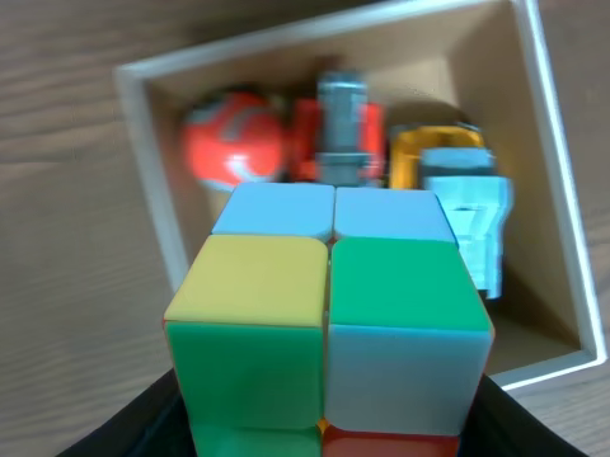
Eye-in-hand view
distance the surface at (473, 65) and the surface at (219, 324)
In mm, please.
It comes to 254 mm.

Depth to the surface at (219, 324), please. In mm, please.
Estimated at 62 mm.

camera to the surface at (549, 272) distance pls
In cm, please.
22.3 cm.

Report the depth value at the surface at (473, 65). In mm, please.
About 254 mm.

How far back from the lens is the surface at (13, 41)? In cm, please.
I'd estimate 27.7 cm.

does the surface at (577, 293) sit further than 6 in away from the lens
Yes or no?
yes

